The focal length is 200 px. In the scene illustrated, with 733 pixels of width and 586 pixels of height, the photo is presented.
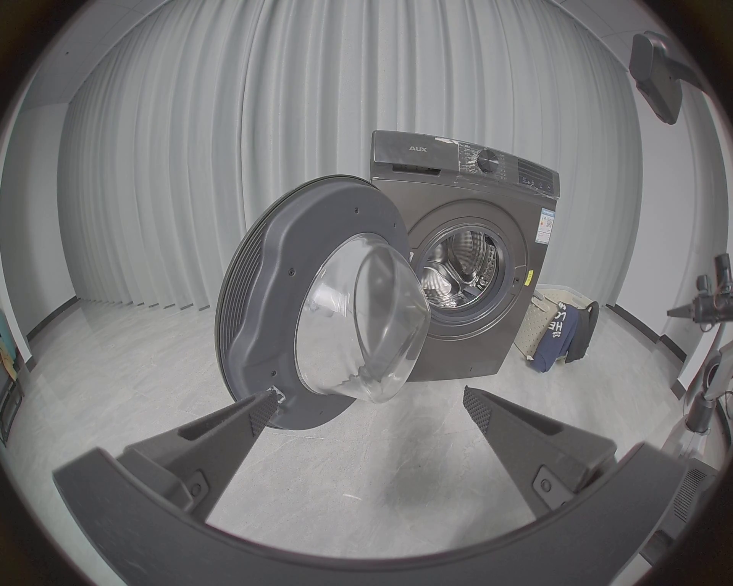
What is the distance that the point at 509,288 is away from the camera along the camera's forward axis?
57.3cm

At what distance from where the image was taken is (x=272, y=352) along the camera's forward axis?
0.210 metres

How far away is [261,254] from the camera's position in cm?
18.9

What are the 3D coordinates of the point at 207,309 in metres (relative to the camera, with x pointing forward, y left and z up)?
(1.194, 1.146, -0.122)

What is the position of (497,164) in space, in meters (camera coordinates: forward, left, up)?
(0.396, -0.334, 0.329)

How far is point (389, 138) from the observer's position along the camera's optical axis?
399mm

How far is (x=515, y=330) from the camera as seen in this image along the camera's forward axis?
0.644m

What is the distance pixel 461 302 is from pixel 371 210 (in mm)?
568

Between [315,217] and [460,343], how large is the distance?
66.0cm

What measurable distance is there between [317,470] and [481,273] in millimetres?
844

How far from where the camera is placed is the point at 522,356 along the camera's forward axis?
0.861 m

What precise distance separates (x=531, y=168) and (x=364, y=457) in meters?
0.979

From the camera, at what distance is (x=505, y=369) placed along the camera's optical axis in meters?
0.795

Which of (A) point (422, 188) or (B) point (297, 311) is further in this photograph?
(A) point (422, 188)

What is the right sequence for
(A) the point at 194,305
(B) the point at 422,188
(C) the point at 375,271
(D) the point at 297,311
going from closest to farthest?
1. (D) the point at 297,311
2. (C) the point at 375,271
3. (B) the point at 422,188
4. (A) the point at 194,305

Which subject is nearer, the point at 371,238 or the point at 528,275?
the point at 371,238

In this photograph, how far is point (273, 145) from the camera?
79.2cm

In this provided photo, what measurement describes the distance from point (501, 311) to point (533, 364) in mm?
435

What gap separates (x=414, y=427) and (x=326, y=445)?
294 mm

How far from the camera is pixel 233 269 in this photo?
18.0 cm

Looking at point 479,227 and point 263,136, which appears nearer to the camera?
point 479,227

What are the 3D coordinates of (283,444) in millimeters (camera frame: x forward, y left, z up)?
(506, 264, -480)

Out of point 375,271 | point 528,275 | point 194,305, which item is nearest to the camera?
point 375,271
